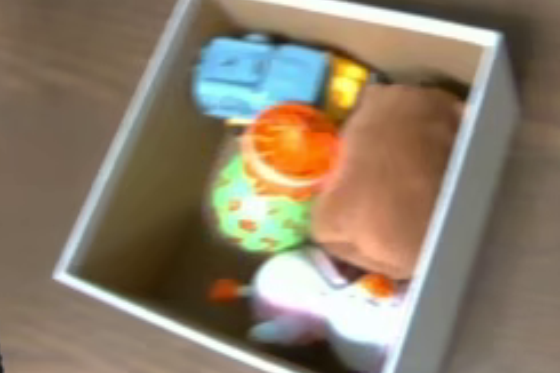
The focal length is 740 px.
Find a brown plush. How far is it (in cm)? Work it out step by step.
Pixel: (380, 188)
Opposite edges: (356, 264), (411, 85)
Apparent size = sqrt((411 - 356)^2 + (264 - 85)^2) = 187 px
Actual size ≈ 9.7 cm
Distance from the camera = focal length * actual size / apparent size = 740 * 9.7 / 187 = 38.4 cm
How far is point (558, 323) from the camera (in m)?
0.402
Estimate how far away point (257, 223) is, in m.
0.410
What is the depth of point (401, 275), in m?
0.379
